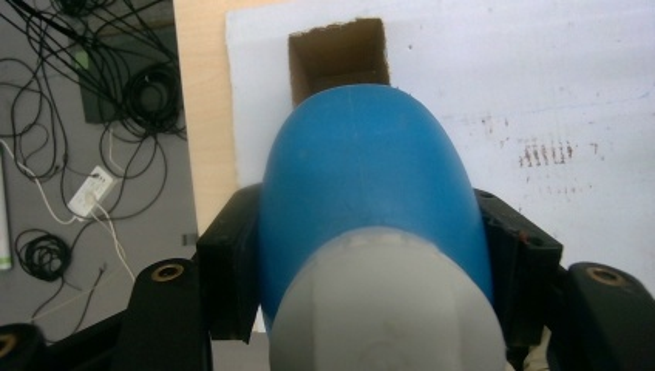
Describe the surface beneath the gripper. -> A white sheet with a rectangular hole, on a light wooden surface
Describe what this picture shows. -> A black gripper holds a smooth blue object with a whitish-grey rounded end above a white surface with a rectangular hole, while tangled black cables and a white power strip lie on the grey floor to the left.
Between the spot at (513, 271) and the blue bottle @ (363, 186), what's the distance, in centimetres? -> Roughly 4.0 centimeters
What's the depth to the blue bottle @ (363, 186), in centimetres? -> Roughly 7.6 centimeters
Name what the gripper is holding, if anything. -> A blue object with a whitish-grey rounded end
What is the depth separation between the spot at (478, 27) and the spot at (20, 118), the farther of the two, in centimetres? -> Roughly 93.0 centimeters
